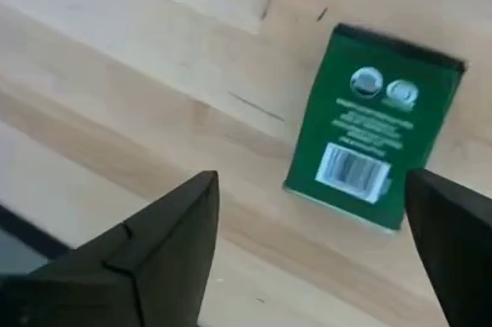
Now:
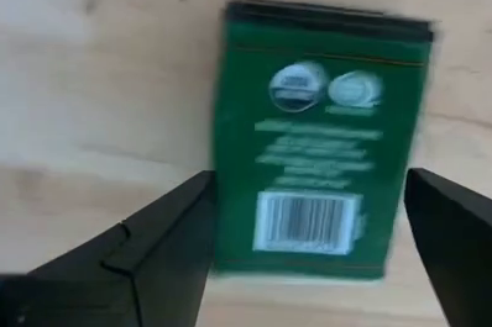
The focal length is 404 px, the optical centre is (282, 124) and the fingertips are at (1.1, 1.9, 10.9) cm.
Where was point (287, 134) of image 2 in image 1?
[354, 110]
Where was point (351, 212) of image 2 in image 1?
[383, 174]
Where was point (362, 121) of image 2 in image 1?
[402, 114]
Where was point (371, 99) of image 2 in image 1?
[411, 101]
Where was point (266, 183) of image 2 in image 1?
[334, 138]
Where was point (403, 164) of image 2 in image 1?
[426, 152]
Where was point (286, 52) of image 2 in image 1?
[365, 59]
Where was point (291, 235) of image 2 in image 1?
[341, 177]
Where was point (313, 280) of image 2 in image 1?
[349, 214]
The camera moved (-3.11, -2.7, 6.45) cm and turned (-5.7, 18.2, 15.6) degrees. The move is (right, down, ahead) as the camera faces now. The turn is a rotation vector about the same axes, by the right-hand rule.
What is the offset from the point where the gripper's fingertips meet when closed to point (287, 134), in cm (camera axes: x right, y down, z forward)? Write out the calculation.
Match in image 1: (354, 110)
Lens distortion: small
Without the rotation = (354, 110) rotated by (5.7, -18.2, -15.6) degrees = (214, 68)
Shift in x = 214 − 287 = -73 px
Pixels from centre = 214 − 282 = -68 px
Depth = (focal length × move right − pixels from centre × move ahead) ÷ shift = (404 × (-3.11) − (-68) × 6.45) ÷ (-73) = (-1256.44 − (-438.6)) ÷ (-73) = -817.84 ÷ (-73) = 11.2 cm
Right of the camera = (x − centre x) × depth ÷ focal length = (287 − 282) × 11.2 ÷ 404 = 0.1 cm
Down from the camera = (y − centre y) × depth ÷ focal length = (134 − 124) × 11.2 ÷ 404 = 0.3 cm
Offset = (right, down, depth) − fingertips = (0.1, 0.3, 11.2) − (1.1, 1.9, 10.9) = (-1.0, -1.6, 0.3) cm
Would the fingertips close on that exact spot? maybe
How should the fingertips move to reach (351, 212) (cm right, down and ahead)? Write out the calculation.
Match in image 1: (383, 174)
Lens distortion: small
Without the rotation = (383, 174) rotated by (5.7, -18.2, -15.6) degrees = (258, 122)
Shift in x = 258 − 351 = -93 px
Pixels from centre = 258 − 282 = -24 px
Depth = (focal length × move right − pixels from centre × move ahead) ÷ shift = (404 × (-3.11) − (-24) × 6.45) ÷ (-93) = (-1256.44 − (-154.8)) ÷ (-93) = -1101.64 ÷ (-93) = 11.8 cm
Right of the camera = (x − centre x) × depth ÷ focal length = (351 − 282) × 11.8 ÷ 404 = 2.0 cm
Down from the camera = (y − centre y) × depth ÷ focal length = (212 − 124) × 11.8 ÷ 404 = 2.6 cm
Offset = (right, down, depth) − fingertips = (2.0, 2.6, 11.8) − (1.1, 1.9, 10.9) = (0.9, 0.7, 0.9) cm
Would the fingertips close on that exact spot? maybe
